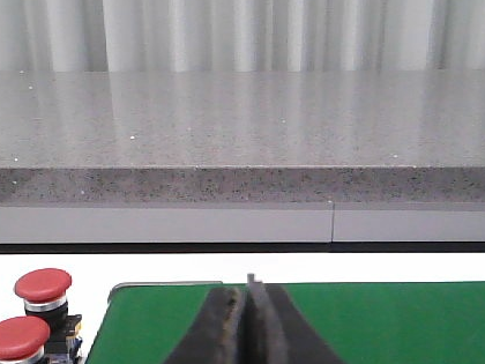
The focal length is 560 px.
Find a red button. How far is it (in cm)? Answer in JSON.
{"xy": [45, 284], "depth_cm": 39.0}
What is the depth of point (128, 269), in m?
0.565
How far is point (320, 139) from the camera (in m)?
0.651
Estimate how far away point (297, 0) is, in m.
1.094
